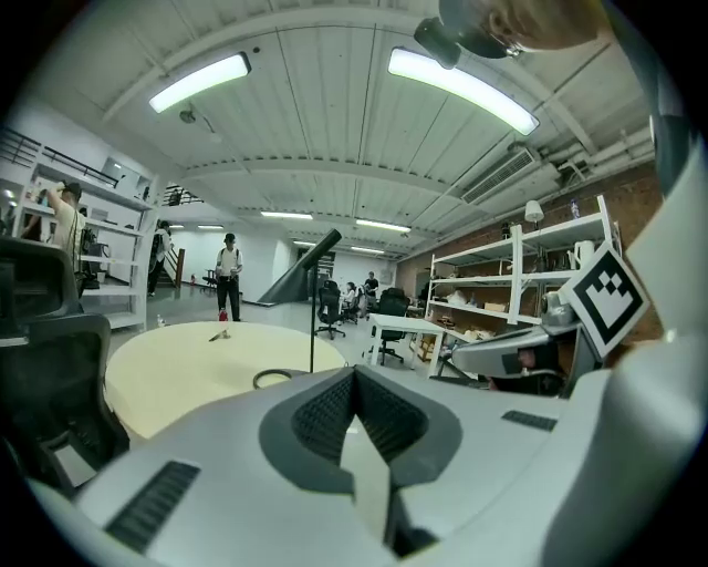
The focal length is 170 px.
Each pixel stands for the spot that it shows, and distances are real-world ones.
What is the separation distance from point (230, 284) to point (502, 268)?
4.64m

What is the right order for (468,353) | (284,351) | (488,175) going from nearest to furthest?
1. (468,353)
2. (284,351)
3. (488,175)

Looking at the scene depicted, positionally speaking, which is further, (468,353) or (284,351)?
(284,351)

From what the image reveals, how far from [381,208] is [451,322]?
2891 millimetres

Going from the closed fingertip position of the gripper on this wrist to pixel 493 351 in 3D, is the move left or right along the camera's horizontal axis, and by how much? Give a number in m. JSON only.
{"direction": "right", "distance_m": 0.118}

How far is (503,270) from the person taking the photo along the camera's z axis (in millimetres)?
1817

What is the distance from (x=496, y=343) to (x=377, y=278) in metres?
5.37

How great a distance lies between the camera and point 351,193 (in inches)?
123.66

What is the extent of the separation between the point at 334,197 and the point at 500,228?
3.30m

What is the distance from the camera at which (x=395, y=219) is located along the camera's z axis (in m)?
4.12

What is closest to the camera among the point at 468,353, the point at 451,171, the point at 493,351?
the point at 493,351

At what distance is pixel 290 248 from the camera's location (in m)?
5.64

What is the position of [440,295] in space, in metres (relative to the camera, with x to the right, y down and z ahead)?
(2.109, 0.282, 3.753)

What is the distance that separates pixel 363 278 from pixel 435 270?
2402mm

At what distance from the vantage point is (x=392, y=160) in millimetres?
2043

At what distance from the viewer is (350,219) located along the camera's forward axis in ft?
14.26

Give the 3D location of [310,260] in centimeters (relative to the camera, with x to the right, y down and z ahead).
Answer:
(-13.6, -7.2, 52.0)

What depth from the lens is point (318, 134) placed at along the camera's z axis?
5.559ft

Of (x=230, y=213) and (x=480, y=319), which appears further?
(x=230, y=213)

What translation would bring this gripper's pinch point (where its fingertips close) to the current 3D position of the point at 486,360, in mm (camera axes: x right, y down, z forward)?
(115, 18, 13)

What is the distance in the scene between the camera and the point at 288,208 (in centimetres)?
413.8

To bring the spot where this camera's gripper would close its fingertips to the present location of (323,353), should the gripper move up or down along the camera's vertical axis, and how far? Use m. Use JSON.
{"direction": "down", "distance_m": 0.309}

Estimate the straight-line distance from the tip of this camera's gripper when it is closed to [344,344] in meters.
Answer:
3.27

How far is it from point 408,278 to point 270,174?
4.70m

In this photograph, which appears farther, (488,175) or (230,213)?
(230,213)

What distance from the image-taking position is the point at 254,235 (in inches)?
198.41

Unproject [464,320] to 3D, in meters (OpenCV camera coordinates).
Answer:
(2.247, 0.755, 2.992)
